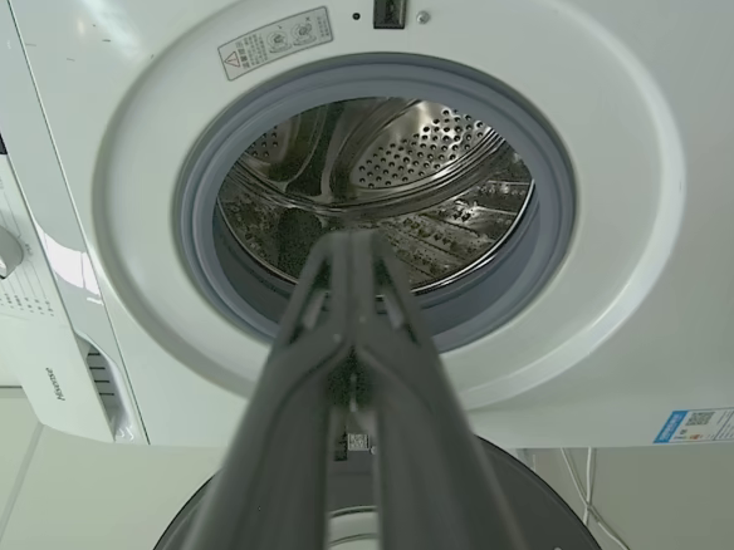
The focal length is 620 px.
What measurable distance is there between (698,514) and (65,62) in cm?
98.7

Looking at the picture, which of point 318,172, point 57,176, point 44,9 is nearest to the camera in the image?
point 44,9

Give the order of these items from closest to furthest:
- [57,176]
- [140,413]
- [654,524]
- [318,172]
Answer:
[57,176] < [140,413] < [318,172] < [654,524]

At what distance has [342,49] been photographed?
416mm

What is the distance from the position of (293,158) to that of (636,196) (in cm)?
52.5

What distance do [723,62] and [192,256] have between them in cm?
43.1

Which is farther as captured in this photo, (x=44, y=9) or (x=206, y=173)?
(x=206, y=173)

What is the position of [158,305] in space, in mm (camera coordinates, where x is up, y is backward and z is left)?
(-29, -580, 195)

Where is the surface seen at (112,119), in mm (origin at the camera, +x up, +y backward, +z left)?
(108, -424, 179)

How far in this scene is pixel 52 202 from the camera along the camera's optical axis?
47.4 cm

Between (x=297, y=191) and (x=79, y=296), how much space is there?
451mm

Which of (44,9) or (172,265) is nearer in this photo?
(44,9)

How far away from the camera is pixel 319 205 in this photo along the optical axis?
3.167 feet

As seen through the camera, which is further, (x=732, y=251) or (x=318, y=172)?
(x=318, y=172)

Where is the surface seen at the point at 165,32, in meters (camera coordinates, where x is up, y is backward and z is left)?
(0.153, -0.379, 0.128)

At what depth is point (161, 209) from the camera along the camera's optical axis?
498 millimetres

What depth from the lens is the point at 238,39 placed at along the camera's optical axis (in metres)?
0.404

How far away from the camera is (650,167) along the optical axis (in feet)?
1.616

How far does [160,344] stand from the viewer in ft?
1.958

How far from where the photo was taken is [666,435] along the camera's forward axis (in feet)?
2.445

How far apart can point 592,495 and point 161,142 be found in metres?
1.187

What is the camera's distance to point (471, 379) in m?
0.684

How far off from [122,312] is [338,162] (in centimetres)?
44.5
